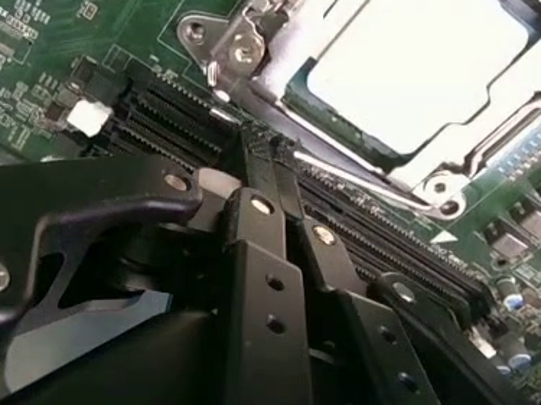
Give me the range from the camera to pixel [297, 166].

16.9 centimetres

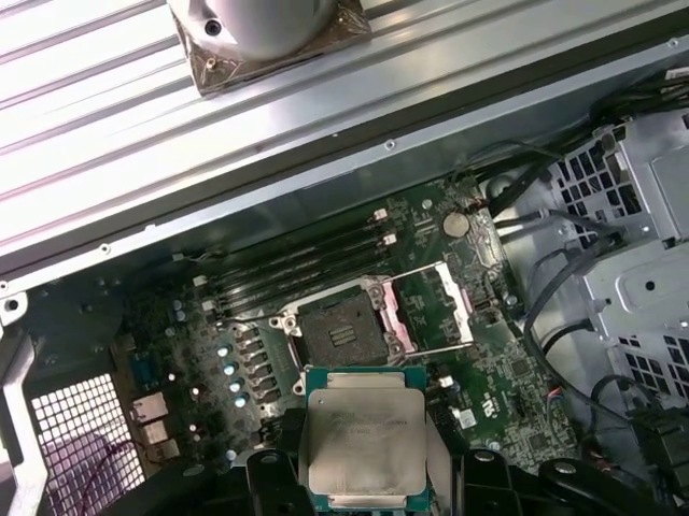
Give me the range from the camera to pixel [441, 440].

12.8 centimetres

